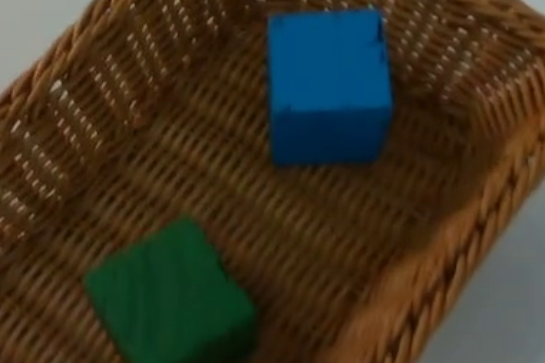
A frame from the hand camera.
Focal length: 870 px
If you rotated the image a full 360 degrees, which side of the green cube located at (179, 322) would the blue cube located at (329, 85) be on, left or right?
right
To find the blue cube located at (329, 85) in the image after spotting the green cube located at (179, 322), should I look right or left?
right
